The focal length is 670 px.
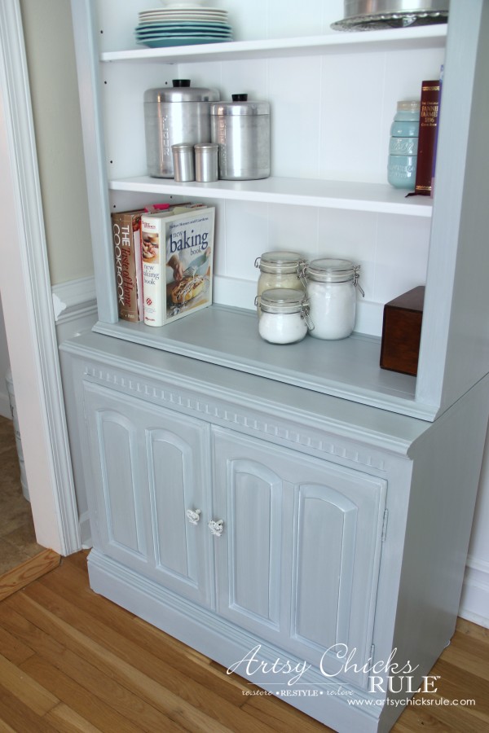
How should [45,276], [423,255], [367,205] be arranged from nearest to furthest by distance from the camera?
[367,205], [423,255], [45,276]

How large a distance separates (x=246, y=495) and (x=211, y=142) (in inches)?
35.9

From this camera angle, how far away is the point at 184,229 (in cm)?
179

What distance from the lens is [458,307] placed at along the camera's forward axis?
4.25 ft

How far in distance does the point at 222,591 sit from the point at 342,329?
74cm

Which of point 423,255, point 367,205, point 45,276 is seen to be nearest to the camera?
point 367,205

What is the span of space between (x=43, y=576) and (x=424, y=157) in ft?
5.48

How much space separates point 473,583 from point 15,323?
1.52m

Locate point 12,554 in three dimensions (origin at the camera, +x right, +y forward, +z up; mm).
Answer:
(-762, 2205, -617)

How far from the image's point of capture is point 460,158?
1.15 meters

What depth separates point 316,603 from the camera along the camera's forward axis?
1.54 meters

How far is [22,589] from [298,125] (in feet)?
5.20

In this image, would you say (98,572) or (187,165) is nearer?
(187,165)

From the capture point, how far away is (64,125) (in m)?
1.85

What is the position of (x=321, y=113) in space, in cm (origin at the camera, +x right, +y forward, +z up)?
(19, 165, 62)

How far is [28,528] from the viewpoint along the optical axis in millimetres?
2344

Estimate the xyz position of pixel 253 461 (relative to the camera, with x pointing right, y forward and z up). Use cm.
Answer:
(2, 153, -22)

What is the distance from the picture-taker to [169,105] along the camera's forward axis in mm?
1705

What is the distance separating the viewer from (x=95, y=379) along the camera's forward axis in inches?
71.2

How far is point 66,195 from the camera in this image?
1.91m

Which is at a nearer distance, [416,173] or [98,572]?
[416,173]

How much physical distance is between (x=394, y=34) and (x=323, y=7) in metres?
0.45

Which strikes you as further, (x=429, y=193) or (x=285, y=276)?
(x=285, y=276)
